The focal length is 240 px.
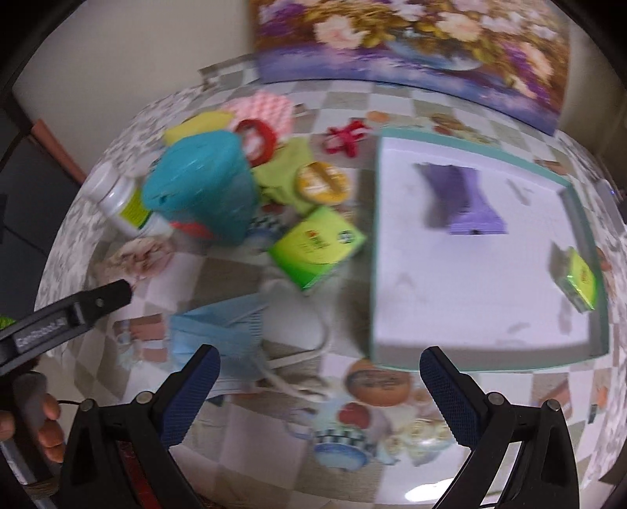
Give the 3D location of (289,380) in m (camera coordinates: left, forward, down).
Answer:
(0.022, 0.174, 0.082)

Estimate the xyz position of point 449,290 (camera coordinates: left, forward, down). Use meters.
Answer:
(-0.109, 0.178, 0.013)

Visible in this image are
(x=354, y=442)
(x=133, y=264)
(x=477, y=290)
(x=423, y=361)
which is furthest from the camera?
(x=133, y=264)

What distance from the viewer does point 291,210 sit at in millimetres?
228

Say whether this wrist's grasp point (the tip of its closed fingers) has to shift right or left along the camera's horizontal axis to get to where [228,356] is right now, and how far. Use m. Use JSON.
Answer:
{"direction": "left", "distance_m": 0.069}

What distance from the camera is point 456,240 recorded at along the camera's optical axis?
0.627ft

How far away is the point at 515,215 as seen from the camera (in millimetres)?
192

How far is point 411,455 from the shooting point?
0.457 feet

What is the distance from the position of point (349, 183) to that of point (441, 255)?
11.4 centimetres

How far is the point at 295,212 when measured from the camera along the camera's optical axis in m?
0.23

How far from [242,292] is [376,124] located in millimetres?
259

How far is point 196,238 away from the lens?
0.23 metres

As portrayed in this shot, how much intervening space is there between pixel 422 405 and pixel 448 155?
258mm

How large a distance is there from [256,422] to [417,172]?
0.923 ft

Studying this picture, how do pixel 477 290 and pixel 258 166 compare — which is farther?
pixel 258 166

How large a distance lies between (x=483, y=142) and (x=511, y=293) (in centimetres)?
21.7

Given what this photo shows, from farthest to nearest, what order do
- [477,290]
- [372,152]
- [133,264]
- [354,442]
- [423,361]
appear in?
[372,152], [133,264], [477,290], [354,442], [423,361]

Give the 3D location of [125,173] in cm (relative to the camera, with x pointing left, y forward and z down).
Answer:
(36.6, 31.8, -19.4)

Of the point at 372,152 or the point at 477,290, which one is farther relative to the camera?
the point at 372,152

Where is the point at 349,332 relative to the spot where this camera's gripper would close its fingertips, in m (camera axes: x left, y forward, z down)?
(-0.023, 0.052, 0.008)

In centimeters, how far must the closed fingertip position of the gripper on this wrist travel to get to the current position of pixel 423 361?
5.7

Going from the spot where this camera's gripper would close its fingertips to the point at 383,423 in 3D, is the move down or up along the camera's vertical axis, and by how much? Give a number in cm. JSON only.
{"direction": "down", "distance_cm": 7.6}

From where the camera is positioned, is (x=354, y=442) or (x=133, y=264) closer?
(x=354, y=442)

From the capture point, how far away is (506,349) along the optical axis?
153 mm

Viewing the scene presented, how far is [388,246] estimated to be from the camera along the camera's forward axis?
0.20 m

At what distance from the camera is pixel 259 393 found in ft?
0.56

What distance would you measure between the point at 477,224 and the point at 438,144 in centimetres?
11.5
